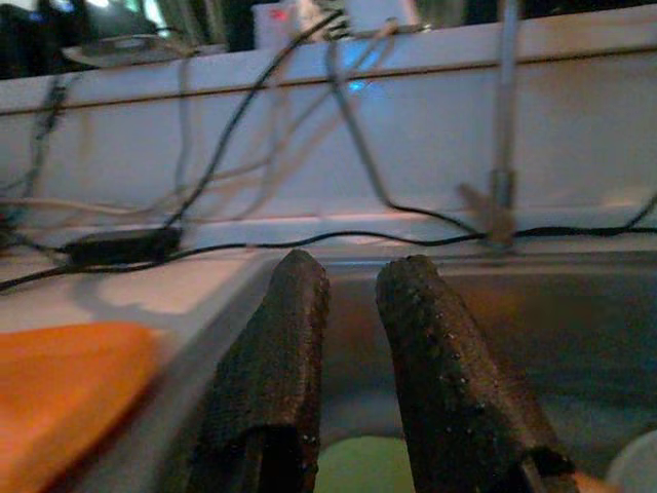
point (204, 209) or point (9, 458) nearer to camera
Point (9, 458)

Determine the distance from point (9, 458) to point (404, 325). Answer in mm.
229 mm

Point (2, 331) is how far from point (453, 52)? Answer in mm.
509 mm

